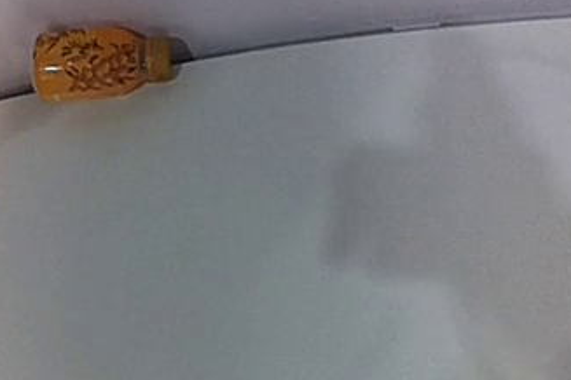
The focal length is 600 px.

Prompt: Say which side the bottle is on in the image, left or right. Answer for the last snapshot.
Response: left

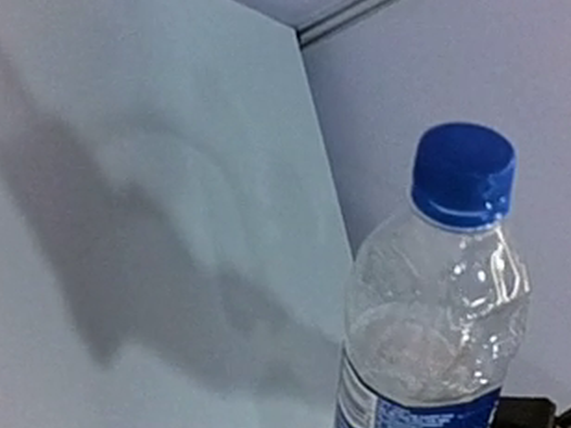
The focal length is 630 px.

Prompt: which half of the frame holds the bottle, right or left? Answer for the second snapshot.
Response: right

